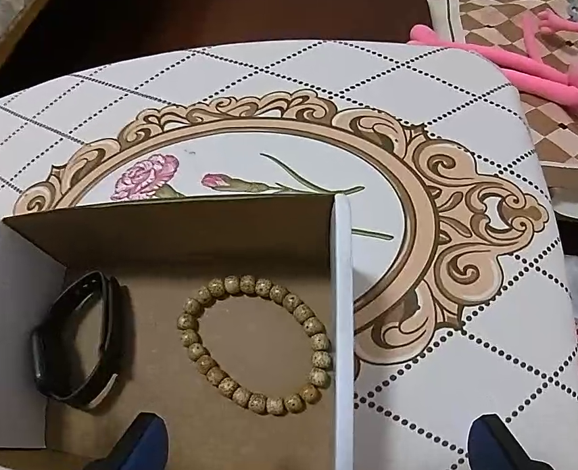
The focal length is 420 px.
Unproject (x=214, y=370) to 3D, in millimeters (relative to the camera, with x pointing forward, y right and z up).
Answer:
(201, -38, -68)

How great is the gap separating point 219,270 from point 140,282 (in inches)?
1.96

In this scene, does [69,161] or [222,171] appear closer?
[222,171]

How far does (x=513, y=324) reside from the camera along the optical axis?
0.666 feet

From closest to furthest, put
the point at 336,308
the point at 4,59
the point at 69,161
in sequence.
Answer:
the point at 336,308 < the point at 69,161 < the point at 4,59

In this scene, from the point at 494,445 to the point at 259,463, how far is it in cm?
13.5

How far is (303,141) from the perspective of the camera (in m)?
0.269

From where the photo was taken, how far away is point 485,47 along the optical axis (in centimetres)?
60.0

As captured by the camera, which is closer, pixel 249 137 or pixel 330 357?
pixel 330 357

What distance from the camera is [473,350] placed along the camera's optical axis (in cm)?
20.0

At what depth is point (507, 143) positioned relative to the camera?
257mm

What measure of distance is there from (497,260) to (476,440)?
0.151 meters

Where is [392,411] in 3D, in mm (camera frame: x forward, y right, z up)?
(190, 52, -87)

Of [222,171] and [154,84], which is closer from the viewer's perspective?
[222,171]

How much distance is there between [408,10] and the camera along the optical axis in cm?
103.5

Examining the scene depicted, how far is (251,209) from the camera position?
17.8cm

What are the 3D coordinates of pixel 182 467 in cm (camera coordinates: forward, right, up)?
(18.5, -5.7, -11.6)

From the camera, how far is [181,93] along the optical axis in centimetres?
30.3

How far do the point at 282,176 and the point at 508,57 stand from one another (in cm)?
55.8

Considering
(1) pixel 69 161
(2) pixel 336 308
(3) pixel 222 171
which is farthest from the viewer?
(1) pixel 69 161

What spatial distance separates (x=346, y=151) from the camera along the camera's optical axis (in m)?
0.262

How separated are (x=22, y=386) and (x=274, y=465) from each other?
0.146 meters

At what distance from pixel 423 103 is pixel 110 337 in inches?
9.87
